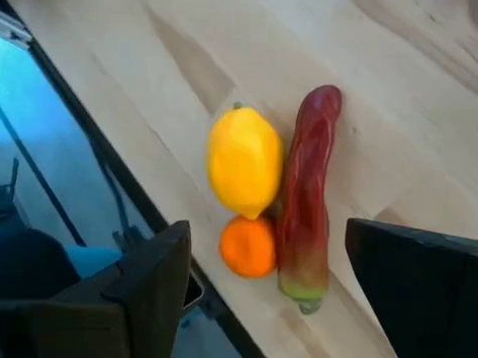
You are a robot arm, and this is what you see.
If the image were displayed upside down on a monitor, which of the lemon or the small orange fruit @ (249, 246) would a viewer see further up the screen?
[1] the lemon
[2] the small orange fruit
2

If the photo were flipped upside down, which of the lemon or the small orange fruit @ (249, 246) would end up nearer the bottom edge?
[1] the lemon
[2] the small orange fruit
1

